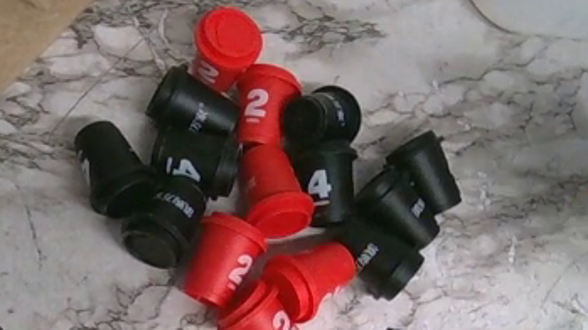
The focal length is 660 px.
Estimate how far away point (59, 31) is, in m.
0.360
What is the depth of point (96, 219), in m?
0.341
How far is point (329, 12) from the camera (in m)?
0.413
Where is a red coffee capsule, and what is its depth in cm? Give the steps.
Location: (229, 246)
Endpoints: (205, 302), (240, 220)
Size in the image = sqrt((240 - 205)^2 + (302 - 220)^2) = 89 px
Physical size ≈ 4.3 cm
Depth = focal length * physical size / size in the image = 660 * 4.3 / 89 = 31.9 cm
